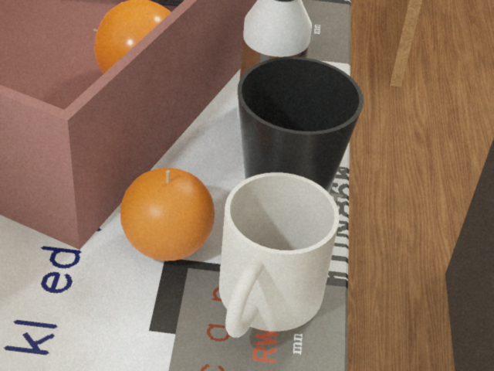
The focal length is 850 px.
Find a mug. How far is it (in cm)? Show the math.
Position in the image: (272, 272)
Edge pixels: (273, 330), (285, 173)
Span in pixels = √((285 − 273)² + (330 − 173)²) = 157 px
True span ≈ 10.5 cm
Distance from the camera = focal length × true span ÷ span in pixels = 850 × 10.5 ÷ 157 = 56.8 cm
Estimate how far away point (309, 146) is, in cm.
57.9
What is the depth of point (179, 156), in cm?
69.2
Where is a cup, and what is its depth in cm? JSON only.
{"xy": [300, 108], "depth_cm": 65.6}
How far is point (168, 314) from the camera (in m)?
0.574
